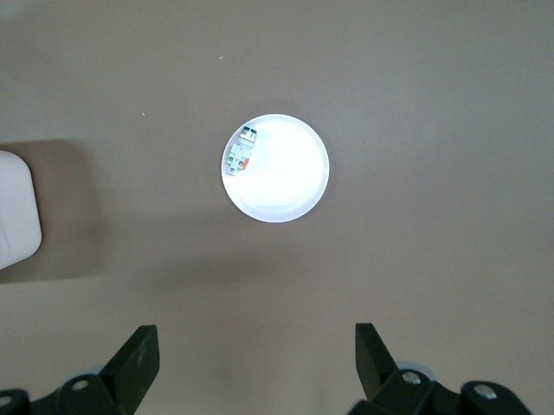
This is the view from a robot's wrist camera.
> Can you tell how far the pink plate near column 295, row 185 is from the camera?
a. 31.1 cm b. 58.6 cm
b. 58.6 cm
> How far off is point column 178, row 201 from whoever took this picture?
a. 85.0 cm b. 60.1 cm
b. 60.1 cm
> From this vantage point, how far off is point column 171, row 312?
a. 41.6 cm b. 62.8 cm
b. 62.8 cm
